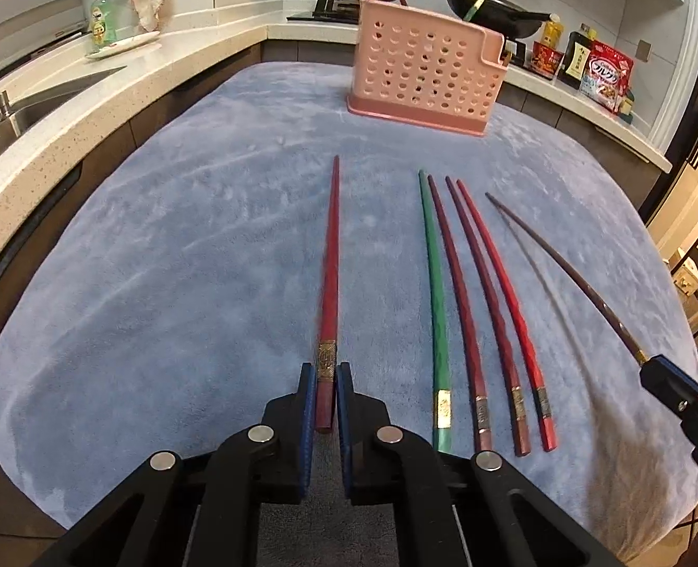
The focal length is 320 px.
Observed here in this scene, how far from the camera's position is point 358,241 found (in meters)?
0.214

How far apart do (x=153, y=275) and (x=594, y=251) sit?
39.2 cm

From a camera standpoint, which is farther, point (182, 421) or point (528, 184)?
point (528, 184)

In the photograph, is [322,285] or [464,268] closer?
[322,285]

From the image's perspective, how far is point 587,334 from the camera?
19.8 cm

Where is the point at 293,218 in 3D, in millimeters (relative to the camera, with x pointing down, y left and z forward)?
(-45, 38, 219)

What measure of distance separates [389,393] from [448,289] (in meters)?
0.083

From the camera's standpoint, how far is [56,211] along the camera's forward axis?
0.205m

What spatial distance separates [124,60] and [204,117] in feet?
1.102

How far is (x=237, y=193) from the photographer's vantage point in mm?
230

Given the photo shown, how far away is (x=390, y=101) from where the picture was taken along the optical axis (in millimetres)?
336

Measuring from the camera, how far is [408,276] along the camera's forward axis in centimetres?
20.2

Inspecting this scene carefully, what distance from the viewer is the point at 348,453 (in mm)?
72

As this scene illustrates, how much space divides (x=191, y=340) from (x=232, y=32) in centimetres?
65.9

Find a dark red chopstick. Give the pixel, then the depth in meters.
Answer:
(330,284), 0.189 meters

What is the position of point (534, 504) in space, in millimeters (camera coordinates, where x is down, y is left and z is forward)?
(46, -40, 47)

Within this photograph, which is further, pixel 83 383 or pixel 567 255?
pixel 567 255

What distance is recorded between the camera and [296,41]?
0.612 m
